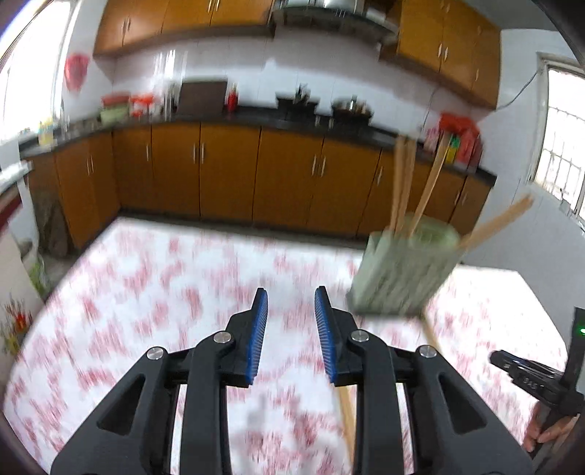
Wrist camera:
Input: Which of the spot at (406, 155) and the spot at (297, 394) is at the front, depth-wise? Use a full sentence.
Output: Between the spot at (406, 155) and the spot at (297, 394), the one more in the foreground is the spot at (406, 155).
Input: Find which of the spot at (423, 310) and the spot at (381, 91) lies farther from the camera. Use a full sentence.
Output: Of the spot at (423, 310) and the spot at (381, 91), the more remote from the camera is the spot at (381, 91).
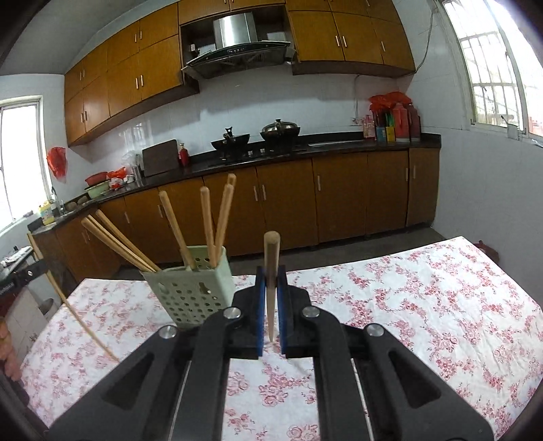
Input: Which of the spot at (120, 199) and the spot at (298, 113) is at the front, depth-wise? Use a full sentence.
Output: Between the spot at (120, 199) and the spot at (298, 113), the one more in the foreground is the spot at (120, 199).
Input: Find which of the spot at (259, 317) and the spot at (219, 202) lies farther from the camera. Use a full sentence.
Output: Of the spot at (259, 317) and the spot at (219, 202), the more remote from the camera is the spot at (219, 202).
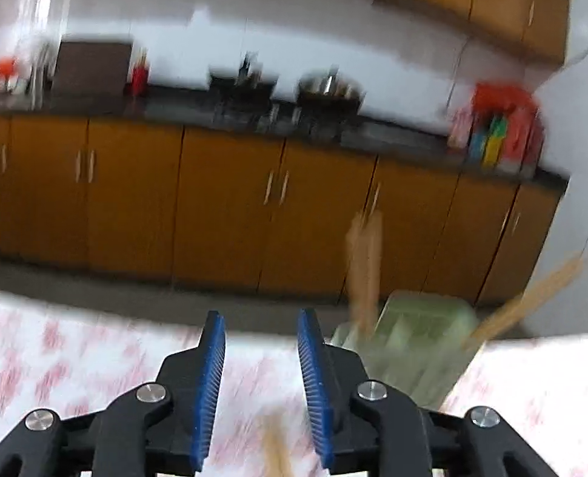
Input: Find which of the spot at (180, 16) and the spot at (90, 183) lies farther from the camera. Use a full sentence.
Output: Of the spot at (180, 16) and the spot at (90, 183), the more remote from the camera is the spot at (180, 16).
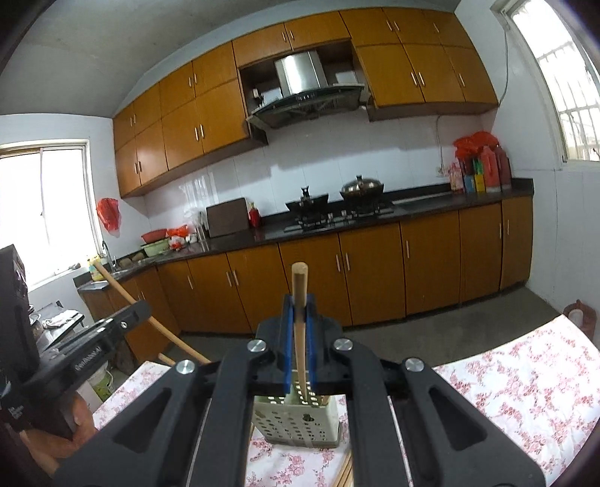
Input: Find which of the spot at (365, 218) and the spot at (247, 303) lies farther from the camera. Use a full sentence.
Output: Of the spot at (365, 218) and the spot at (247, 303), the more remote from the camera is the spot at (247, 303).
